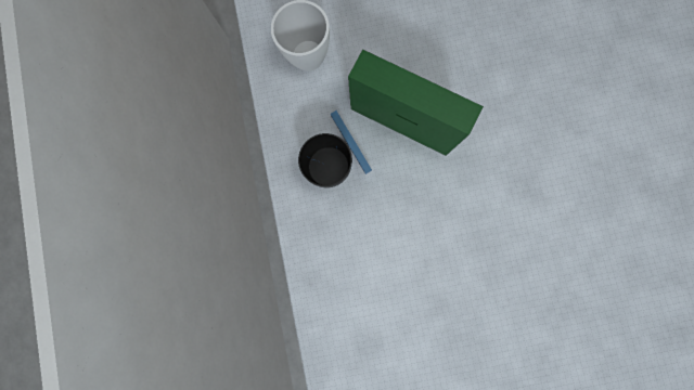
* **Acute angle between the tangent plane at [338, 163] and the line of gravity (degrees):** 90
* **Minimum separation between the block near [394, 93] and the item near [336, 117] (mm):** 25
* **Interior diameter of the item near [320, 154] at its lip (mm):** 82
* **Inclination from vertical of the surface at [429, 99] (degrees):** 90
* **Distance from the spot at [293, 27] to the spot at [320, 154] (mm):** 222
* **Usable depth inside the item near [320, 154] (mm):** 64
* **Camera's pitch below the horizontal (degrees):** 84
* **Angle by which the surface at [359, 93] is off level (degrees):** 90
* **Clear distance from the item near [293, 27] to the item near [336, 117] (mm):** 83
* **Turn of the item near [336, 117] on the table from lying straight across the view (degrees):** 60
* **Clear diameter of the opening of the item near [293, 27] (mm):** 84
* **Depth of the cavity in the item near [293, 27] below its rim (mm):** 90
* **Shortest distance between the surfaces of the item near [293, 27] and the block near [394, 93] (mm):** 69
